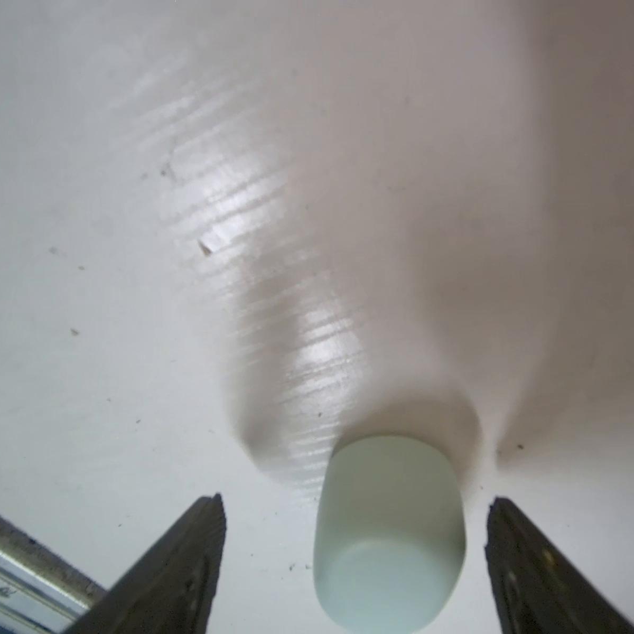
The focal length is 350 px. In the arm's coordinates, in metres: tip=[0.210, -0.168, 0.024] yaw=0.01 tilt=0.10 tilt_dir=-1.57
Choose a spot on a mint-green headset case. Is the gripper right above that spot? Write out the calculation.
Mint-green headset case: pixel (388, 526)
Spot straight below the gripper: (354, 516)
Error right in the image ≈ 0.008 m
Error up in the image ≈ 0.008 m (as if seen from straight overhead; perspective puts the point's pixel below the landing spot)
Image right, in the arm's axes = (cos(yaw), sin(yaw)) = (cos(0.01), sin(0.01)) = (1.000, 0.010)
Image up, in the arm's axes = (-sin(yaw), cos(yaw)) = (-0.010, 1.000)
Move = error right × image right + error up × image up = 0.008 × (1.000, 0.010) + 0.008 × (-0.010, 1.000) = (0.008, 0.008) m
Goal = tip + move = (0.210, -0.168) + (0.008, 0.008) = (0.218, -0.160) m
Distance to move = √(0.008² + 0.008²) = 0.011 m
Lined up (within 0.02 m)? 0.011 < 0.02, so yes
